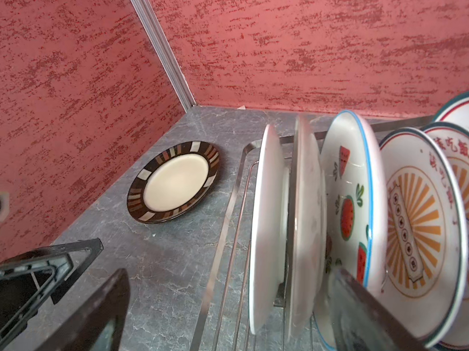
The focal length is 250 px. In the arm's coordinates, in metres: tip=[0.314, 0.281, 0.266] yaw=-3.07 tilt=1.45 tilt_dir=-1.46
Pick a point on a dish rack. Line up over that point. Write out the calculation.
Dish rack: at (223, 345)
Where the gripper would land: below the image
Offset right in the image ~ -0.096 m
Offset up in the image ~ 0.070 m
Image right, in the arm's axes = (cos(yaw), sin(yaw)) = (cos(-3.07), sin(-3.07)) = (-0.997, -0.072)
Image up, in the arm's axes = (-sin(yaw), cos(yaw)) = (0.072, -0.997)
Move = offset right * image right + offset up * image up = -0.096 * (-0.997, -0.072) + 0.070 * (0.072, -0.997) = (0.101, -0.063) m
Target = tip + move = (0.314, 0.281) + (0.101, -0.063) = (0.415, 0.218) m
Distance to move = sqrt(0.101**2 + (-0.063)**2) = 0.119 m
Lined up before moving (within 0.02 m)? 0.119 >= 0.02, so no
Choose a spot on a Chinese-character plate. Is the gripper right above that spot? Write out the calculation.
Chinese-character plate: at (427, 227)
Where the gripper would land: below the image
Offset right in the image ~ 0.130 m
Offset up in the image ~ 0.077 m
Image right, in the arm's axes = (cos(yaw), sin(yaw)) = (cos(-3.07), sin(-3.07)) = (-0.997, -0.072)
Image up, in the arm's axes = (-sin(yaw), cos(yaw)) = (0.072, -0.997)
Move = offset right * image right + offset up * image up = 0.130 * (-0.997, -0.072) + 0.077 * (0.072, -0.997) = (-0.124, -0.086) m
Target = tip + move = (0.314, 0.281) + (-0.124, -0.086) = (0.190, 0.195) m
Distance to move = sqrt((-0.124)**2 + (-0.086)**2) = 0.151 m
Lined up (within 0.02 m)? 0.151 >= 0.02, so no
